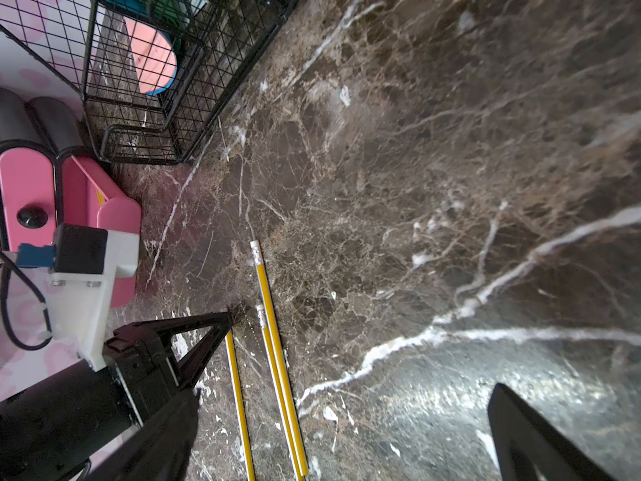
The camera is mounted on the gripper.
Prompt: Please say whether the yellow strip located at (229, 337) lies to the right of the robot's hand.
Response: Nope.

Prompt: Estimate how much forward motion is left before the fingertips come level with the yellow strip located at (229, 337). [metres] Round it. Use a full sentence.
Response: In the pointing direction, the distance still to close between the jaws and the yellow strip located at (229, 337) is 0.16m.

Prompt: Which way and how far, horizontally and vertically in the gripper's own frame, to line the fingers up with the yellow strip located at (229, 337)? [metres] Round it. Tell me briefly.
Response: Move 0.11m left and 0.12m down.

